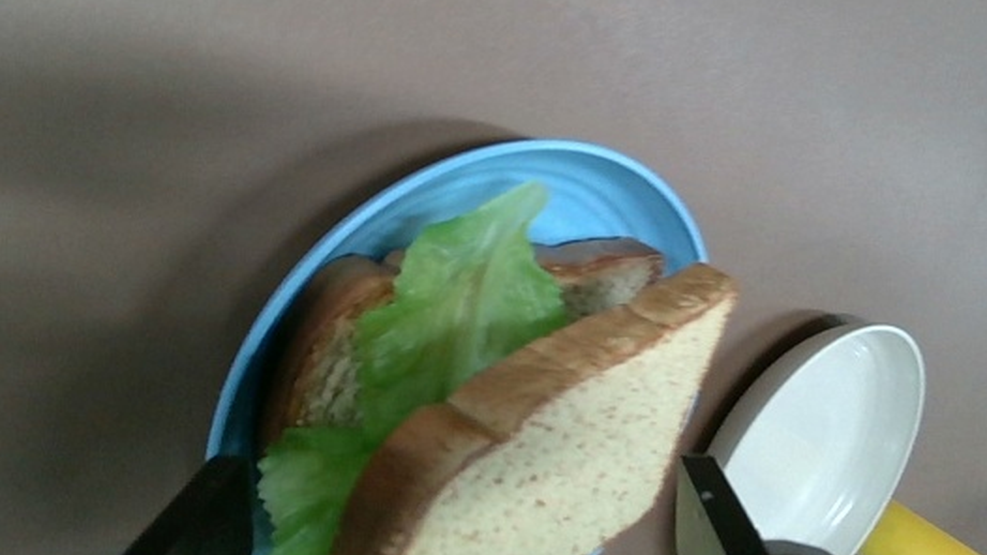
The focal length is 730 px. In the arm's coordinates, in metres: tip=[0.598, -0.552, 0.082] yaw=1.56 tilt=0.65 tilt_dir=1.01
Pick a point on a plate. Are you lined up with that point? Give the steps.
Plate: at (470, 179)
Spot straight below the gripper: (467, 470)
Gap right in the image ~ 0.047 m
Gap up in the image ~ 0.036 m
Image right, in the arm's axes = (cos(yaw), sin(yaw)) = (cos(1.56), sin(1.56)) = (0.011, 1.000)
Image up, in the arm's axes = (-sin(yaw), cos(yaw)) = (-1.000, 0.011)
Move = gap right * image right + gap up * image up = 0.047 * (0.011, 1.000) + 0.036 * (-1.000, 0.011) = (-0.035, 0.047) m
Target = tip + move = (0.598, -0.552) + (-0.035, 0.047) = (0.563, -0.505) m
Length of the move = sqrt((-0.035)**2 + 0.047**2) = 0.059 m
Lined up (within 0.02 m)? 0.059 >= 0.02, so no
